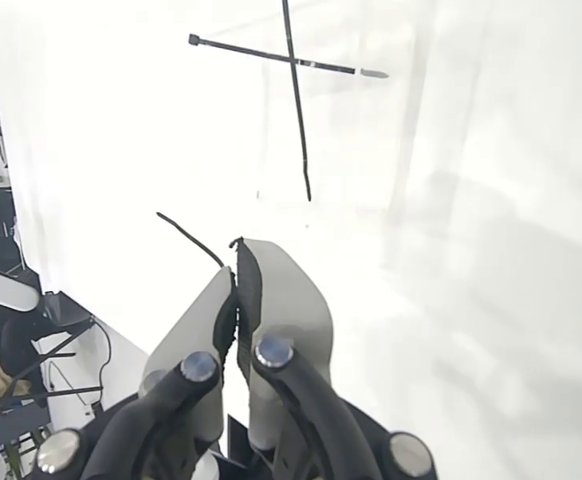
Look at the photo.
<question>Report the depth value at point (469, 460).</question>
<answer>6.9 inches</answer>
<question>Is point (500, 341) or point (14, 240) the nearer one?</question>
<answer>Point (500, 341)</answer>
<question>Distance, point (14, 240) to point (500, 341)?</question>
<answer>127.3 inches</answer>
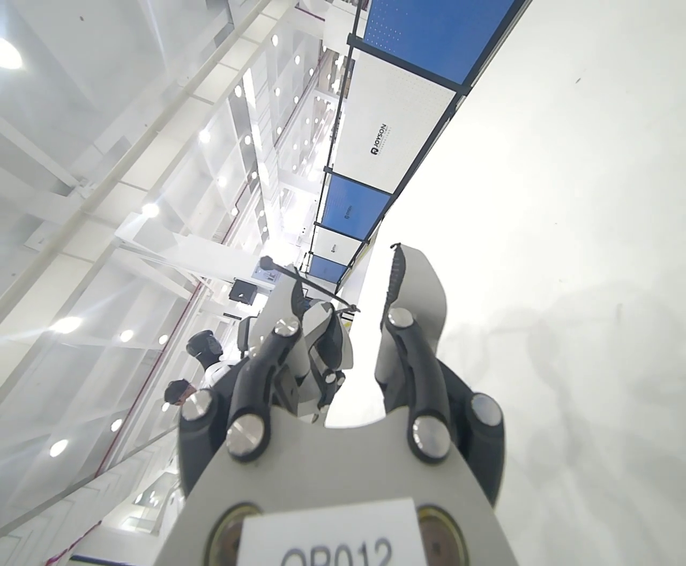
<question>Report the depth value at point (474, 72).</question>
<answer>73.6 inches</answer>
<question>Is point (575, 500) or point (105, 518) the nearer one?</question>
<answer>Point (575, 500)</answer>
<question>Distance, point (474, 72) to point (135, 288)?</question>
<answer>225.2 inches</answer>
